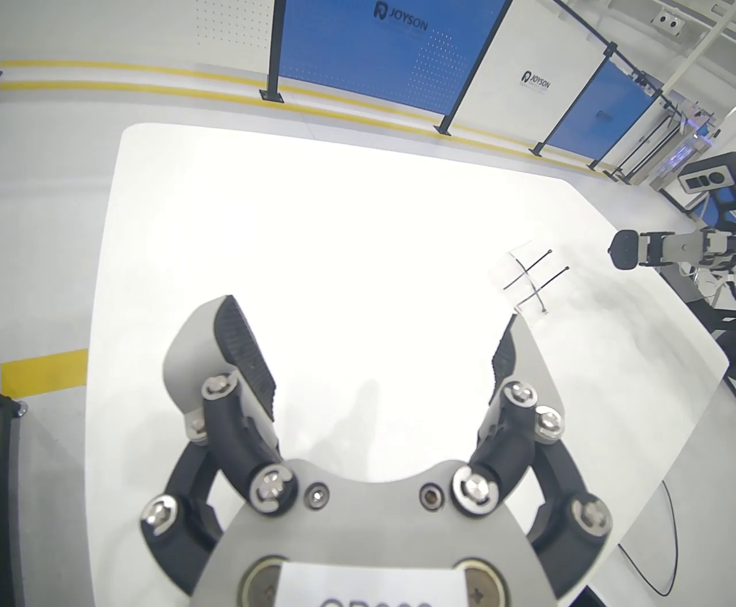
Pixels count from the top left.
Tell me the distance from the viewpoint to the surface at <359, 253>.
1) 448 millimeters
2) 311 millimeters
2
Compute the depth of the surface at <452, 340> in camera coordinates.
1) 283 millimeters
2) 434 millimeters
1
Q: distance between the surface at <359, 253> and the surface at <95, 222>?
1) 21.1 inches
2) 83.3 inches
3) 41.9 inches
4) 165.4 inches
3
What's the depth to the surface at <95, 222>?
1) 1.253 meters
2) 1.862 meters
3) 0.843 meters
3
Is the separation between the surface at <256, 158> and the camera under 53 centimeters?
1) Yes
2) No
1
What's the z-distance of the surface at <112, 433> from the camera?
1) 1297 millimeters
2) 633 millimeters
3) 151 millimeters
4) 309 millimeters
3
